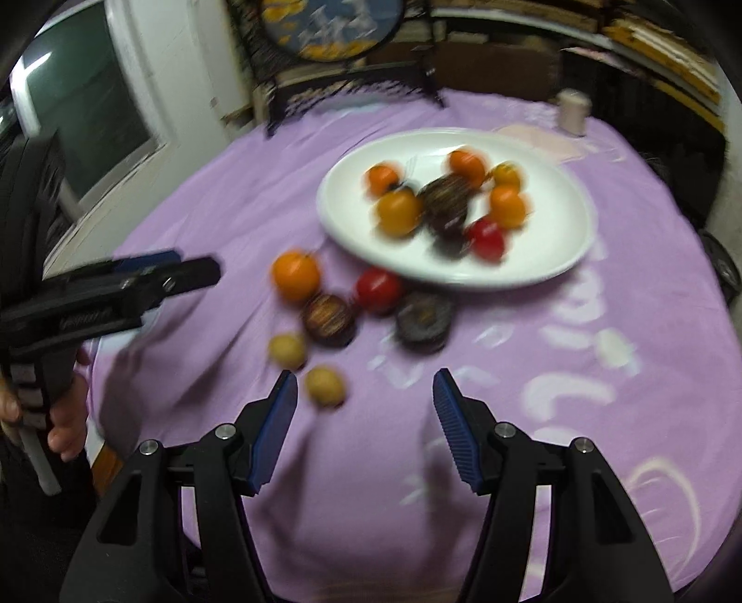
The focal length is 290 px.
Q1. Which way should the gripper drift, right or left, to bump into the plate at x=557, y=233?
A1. Right

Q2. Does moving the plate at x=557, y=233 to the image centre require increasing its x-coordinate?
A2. No

